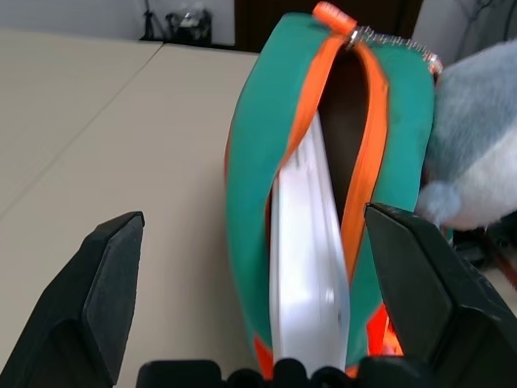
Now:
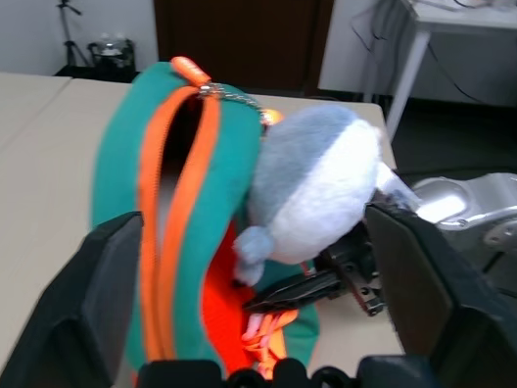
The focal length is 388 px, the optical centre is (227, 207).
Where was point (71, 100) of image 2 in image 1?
[166, 64]
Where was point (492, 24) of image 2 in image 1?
out of view
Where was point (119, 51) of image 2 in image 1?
[197, 22]
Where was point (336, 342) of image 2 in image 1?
hidden
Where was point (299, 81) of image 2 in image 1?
hidden
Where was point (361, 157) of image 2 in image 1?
out of view
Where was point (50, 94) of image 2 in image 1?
[145, 58]
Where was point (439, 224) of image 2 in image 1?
out of view
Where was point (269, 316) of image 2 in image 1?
hidden
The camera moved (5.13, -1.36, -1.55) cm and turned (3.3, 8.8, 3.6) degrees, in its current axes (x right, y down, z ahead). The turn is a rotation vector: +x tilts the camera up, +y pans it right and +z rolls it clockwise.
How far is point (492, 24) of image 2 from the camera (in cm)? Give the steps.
Match in image 1: out of view, so can't triangulate
Depth by eye ≈ 126.1 cm
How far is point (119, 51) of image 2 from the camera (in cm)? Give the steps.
Match in image 1: (197, 22)
Lens distortion: small
Without the rotation = (197, 22) rotated by (-3.3, -8.8, -3.6) degrees = (126, 48)
Parallax in x = 126 − 119 = 7 px, too small to triangulate
Depth by eye ≈ 235.6 cm
